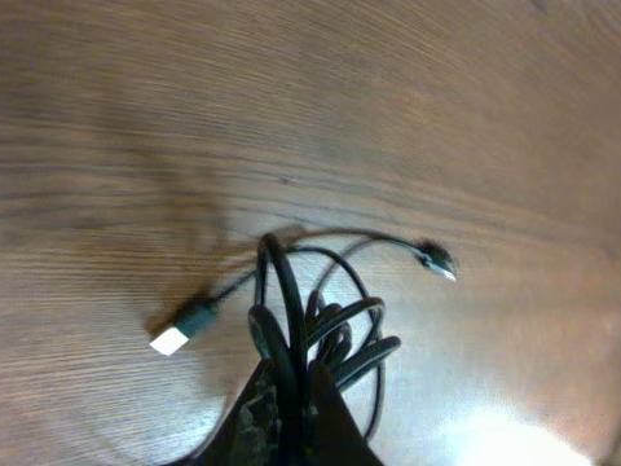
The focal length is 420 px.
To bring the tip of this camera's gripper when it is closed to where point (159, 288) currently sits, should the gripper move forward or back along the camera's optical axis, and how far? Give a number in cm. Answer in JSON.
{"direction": "forward", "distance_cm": 8.7}

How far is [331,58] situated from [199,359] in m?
0.156

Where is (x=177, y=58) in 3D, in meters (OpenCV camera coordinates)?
(-0.050, -0.065, 0.156)

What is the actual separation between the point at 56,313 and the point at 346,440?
14.4cm

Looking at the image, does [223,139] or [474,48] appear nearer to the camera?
[223,139]

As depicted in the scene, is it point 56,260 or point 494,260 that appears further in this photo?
point 494,260

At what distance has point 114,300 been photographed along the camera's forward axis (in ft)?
0.564

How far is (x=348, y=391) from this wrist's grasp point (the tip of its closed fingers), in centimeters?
20.2

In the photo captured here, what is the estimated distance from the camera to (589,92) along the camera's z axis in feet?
1.065

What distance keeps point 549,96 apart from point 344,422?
30.8cm

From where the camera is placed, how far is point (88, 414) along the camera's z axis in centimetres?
18.2

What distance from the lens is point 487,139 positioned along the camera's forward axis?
274mm

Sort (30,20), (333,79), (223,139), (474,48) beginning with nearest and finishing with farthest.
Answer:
(30,20) < (223,139) < (333,79) < (474,48)

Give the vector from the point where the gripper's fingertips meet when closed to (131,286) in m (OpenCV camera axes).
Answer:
(-0.072, -0.011, 0.079)

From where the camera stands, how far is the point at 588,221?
397 millimetres

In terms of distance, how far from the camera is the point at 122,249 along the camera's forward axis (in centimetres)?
16.7

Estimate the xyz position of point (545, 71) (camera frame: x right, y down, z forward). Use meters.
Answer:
(0.158, -0.109, 0.285)

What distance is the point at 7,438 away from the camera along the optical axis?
16.6 centimetres

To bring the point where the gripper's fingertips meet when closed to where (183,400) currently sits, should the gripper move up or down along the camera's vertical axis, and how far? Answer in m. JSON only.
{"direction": "down", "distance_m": 0.050}

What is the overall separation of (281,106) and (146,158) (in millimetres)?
62

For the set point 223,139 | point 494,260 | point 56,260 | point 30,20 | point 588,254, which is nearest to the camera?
point 30,20

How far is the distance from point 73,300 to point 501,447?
47.9 centimetres

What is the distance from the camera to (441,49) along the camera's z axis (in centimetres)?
22.7

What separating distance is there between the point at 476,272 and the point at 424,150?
0.400 ft

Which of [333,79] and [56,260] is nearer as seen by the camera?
[56,260]

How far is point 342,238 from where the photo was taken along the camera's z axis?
0.762ft

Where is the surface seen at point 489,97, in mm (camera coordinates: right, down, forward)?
(111, -84, 262)
